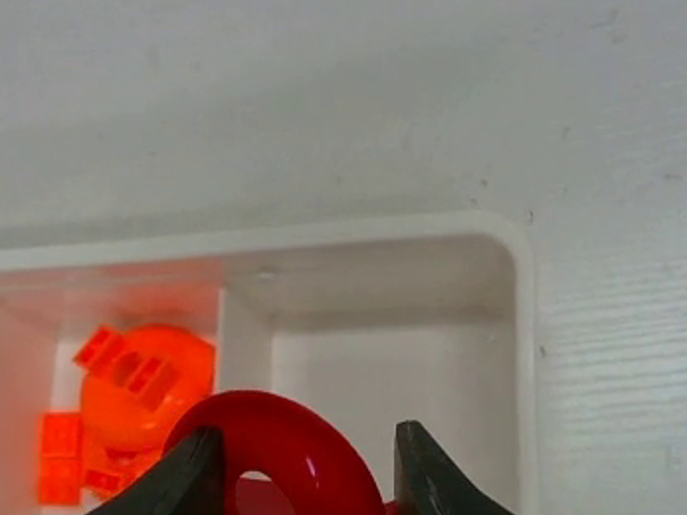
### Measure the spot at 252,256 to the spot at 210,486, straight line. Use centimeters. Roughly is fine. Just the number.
10

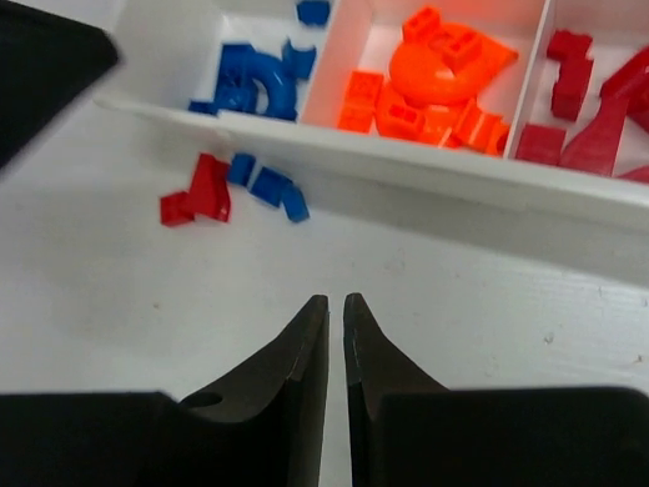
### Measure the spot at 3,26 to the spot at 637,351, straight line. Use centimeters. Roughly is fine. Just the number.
24

